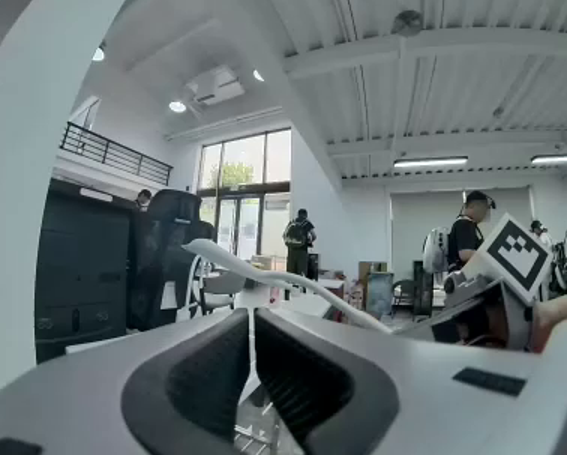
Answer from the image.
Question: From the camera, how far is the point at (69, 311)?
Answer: 1.8 ft

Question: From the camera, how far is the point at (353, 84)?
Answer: 6.7 ft

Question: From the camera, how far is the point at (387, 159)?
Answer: 12.7 ft

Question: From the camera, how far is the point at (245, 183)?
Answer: 18.9 ft

